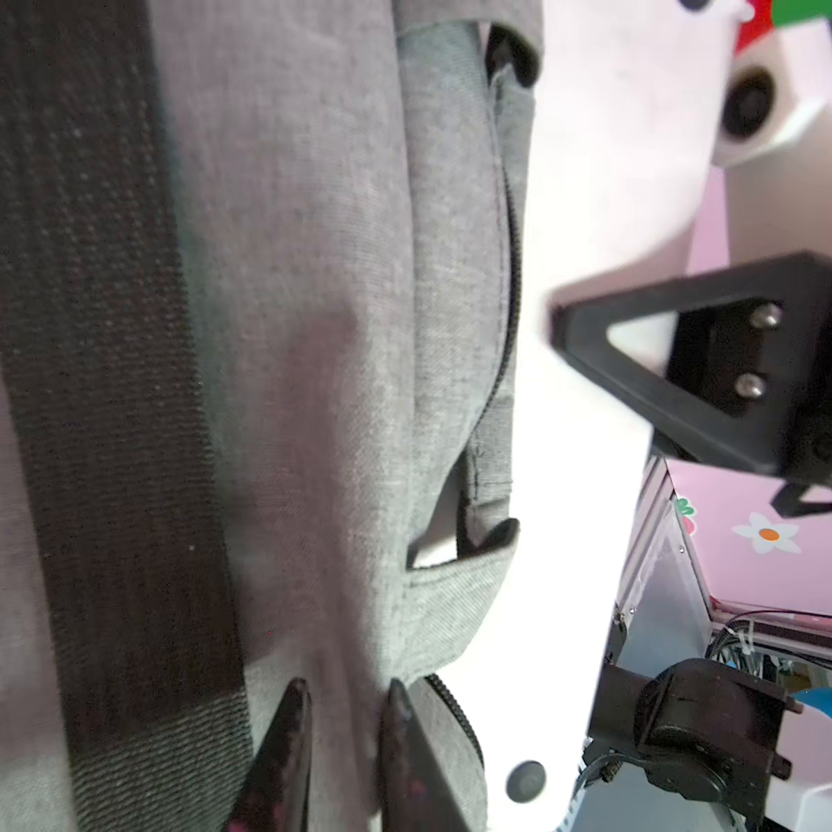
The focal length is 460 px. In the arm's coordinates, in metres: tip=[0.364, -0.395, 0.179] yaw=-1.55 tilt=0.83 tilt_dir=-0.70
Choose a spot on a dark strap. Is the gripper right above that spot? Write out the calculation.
Dark strap: pixel (104, 362)
Where the gripper would land: (351, 692)
Gap right in the picture ≈ -0.047 m
Gap up in the picture ≈ 0.060 m
Picture right, in the arm's axes = (cos(yaw), sin(yaw)) = (cos(-1.55), sin(-1.55)) = (0.021, -1.000)
Picture up, in the arm's axes = (-sin(yaw), cos(yaw)) = (1.000, 0.021)
Move = gap right × picture right + gap up × picture up = -0.047 × (0.021, -1.000) + 0.060 × (1.000, 0.021) = (0.059, 0.048) m
Goal = tip + move = (0.364, -0.395) + (0.059, 0.048) = (0.423, -0.347) m
Length of the move = √(0.059² + 0.048²) = 0.076 m
Lined up (within 0.02 m)? 0.076 ≥ 0.02, so no
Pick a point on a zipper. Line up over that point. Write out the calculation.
Zipper: pixel (516, 289)
Where the gripper would land: (351, 692)
Gap right in the picture ≈ 0.046 m
Gap up in the picture ≈ 0.088 m
Picture right, in the arm's axes = (cos(yaw), sin(yaw)) = (cos(-1.55), sin(-1.55)) = (0.021, -1.000)
Picture up, in the arm's axes = (-sin(yaw), cos(yaw)) = (1.000, 0.021)
Move = gap right × picture right + gap up × picture up = 0.046 × (0.021, -1.000) + 0.088 × (1.000, 0.021) = (0.089, -0.044) m
Goal = tip + move = (0.364, -0.395) + (0.089, -0.044) = (0.453, -0.439) m
Length of the move = √(0.089² + (-0.044)²) = 0.099 m
Lined up already (within 0.02 m)? 0.099 ≥ 0.02, so no
